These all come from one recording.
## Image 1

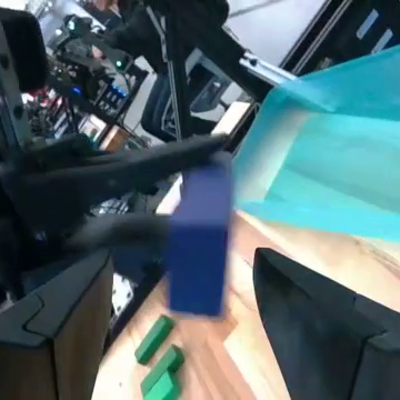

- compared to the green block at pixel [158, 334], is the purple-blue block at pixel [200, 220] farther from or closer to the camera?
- closer
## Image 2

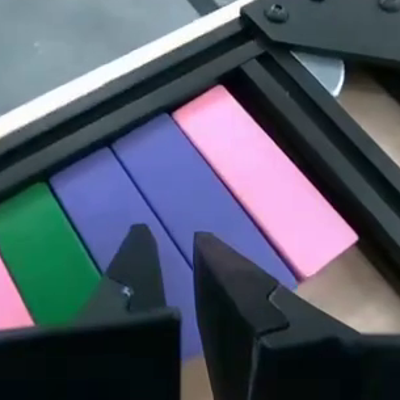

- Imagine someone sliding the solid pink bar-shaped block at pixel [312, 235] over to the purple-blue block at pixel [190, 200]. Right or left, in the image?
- left
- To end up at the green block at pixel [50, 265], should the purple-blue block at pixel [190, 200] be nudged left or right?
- left
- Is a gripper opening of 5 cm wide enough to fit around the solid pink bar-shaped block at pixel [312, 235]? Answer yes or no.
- yes
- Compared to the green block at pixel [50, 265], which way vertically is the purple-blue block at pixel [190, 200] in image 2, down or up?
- up
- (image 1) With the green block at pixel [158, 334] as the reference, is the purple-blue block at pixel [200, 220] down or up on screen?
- up
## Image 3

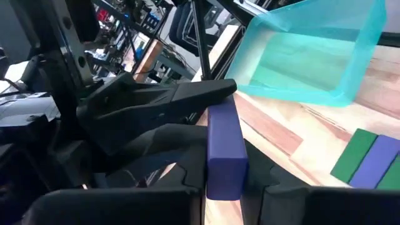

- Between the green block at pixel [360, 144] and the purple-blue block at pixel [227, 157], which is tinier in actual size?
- the purple-blue block
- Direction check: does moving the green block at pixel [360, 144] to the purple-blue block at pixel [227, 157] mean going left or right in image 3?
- left
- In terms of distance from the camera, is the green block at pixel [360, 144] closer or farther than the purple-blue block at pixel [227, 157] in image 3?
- farther
